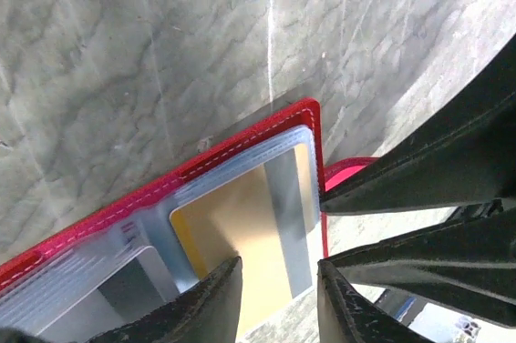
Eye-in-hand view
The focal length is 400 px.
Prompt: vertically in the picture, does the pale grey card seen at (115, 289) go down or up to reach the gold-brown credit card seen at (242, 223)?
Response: Up.

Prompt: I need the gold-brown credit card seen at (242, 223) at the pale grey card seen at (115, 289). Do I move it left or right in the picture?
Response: Left.

